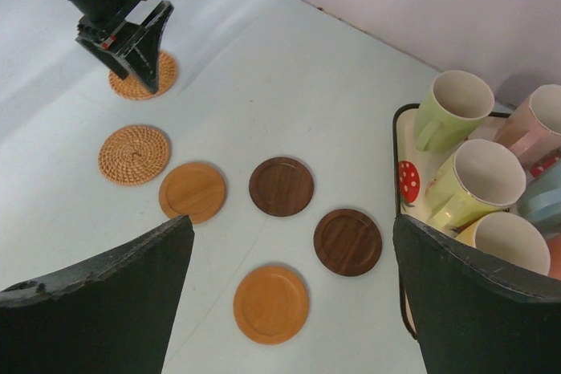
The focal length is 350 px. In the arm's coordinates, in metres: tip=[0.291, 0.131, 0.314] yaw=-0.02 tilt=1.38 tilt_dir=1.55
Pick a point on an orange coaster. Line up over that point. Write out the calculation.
Orange coaster: pixel (270, 304)
Spot straight below the gripper: (281, 314)
Gap right in the picture ≈ -0.014 m
Gap up in the picture ≈ 0.011 m
Picture right, in the arm's axes = (cos(yaw), sin(yaw)) = (cos(-0.02), sin(-0.02)) = (1.000, -0.020)
Picture up, in the arm's axes = (-sin(yaw), cos(yaw)) = (0.020, 1.000)
Move = gap right * picture right + gap up * picture up = -0.014 * (1.000, -0.020) + 0.011 * (0.020, 1.000) = (-0.014, 0.011) m
Goal = tip + move = (0.291, 0.131) + (-0.014, 0.011) = (0.277, 0.142) m
Length of the move = sqrt((-0.014)^2 + 0.011^2) = 0.018 m
Lined up before the move (within 0.02 m)? 0.018 < 0.02, so yes
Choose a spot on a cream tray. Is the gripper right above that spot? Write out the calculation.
Cream tray: pixel (407, 180)
Spot straight below the gripper: (281, 314)
Gap right in the picture ≈ 0.176 m
Gap up in the picture ≈ 0.182 m
Picture right, in the arm's axes = (cos(yaw), sin(yaw)) = (cos(-0.02), sin(-0.02)) = (1.000, -0.020)
Picture up, in the arm's axes = (-sin(yaw), cos(yaw)) = (0.020, 1.000)
Move = gap right * picture right + gap up * picture up = 0.176 * (1.000, -0.020) + 0.182 * (0.020, 1.000) = (0.180, 0.178) m
Goal = tip + move = (0.291, 0.131) + (0.180, 0.178) = (0.471, 0.309) m
Length of the move = sqrt(0.180^2 + 0.178^2) = 0.253 m
Lined up (within 0.02 m)? 0.253 >= 0.02, so no
